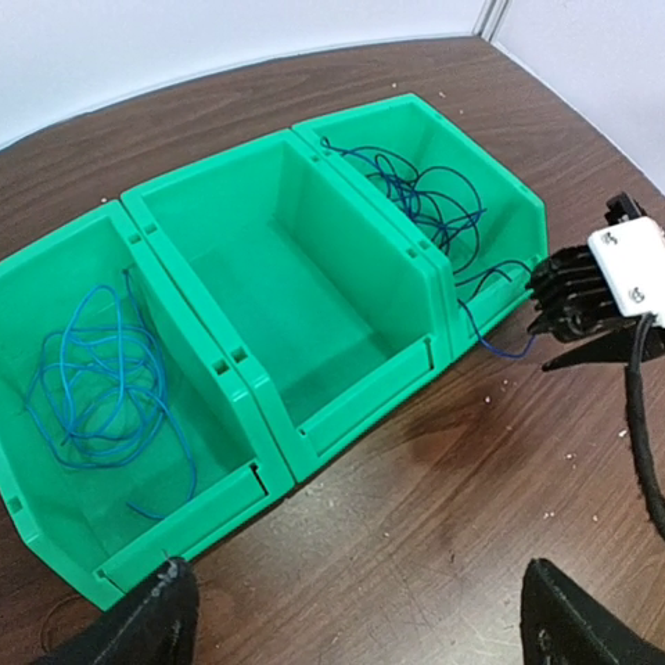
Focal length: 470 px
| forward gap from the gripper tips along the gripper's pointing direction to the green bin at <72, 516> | 8.3 cm |
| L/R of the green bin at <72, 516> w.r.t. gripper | Left |
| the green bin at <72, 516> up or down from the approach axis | Down |
